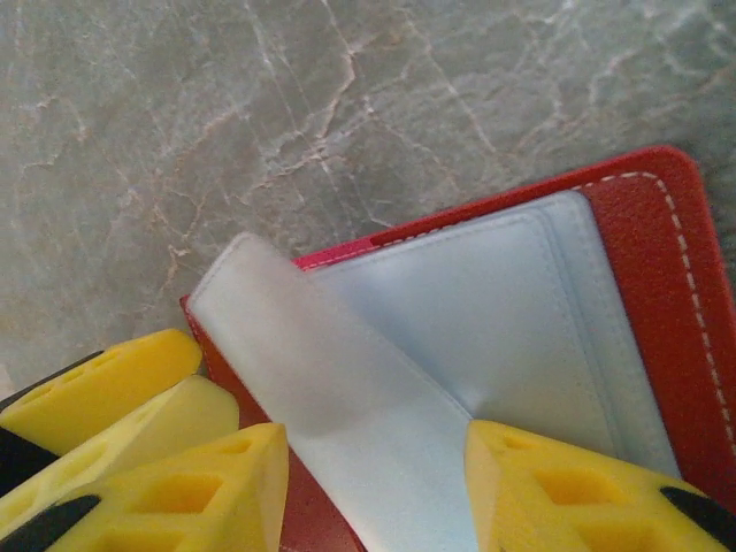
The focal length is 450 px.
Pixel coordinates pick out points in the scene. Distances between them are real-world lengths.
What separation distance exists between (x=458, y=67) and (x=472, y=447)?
0.07 m

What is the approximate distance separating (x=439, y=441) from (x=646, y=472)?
0.04 metres

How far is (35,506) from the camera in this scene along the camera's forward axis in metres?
0.08

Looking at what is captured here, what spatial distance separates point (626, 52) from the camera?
0.206ft

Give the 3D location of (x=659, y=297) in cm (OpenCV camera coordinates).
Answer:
(4.4, 0.4, 6.8)

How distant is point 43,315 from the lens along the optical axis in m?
0.31

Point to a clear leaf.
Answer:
[334,380]

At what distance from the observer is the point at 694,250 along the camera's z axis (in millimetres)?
64

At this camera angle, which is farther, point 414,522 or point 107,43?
point 107,43

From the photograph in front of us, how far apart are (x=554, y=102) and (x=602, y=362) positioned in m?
0.04

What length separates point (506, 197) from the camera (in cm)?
8.0

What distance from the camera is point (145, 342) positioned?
0.16m

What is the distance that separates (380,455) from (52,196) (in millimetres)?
213

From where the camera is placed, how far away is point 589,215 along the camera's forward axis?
70 millimetres

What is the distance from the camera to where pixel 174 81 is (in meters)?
0.13

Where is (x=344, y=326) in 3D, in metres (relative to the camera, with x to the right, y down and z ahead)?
(-0.007, 0.013, 0.110)

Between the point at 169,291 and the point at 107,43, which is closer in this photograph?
the point at 107,43

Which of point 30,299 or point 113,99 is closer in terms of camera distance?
point 113,99
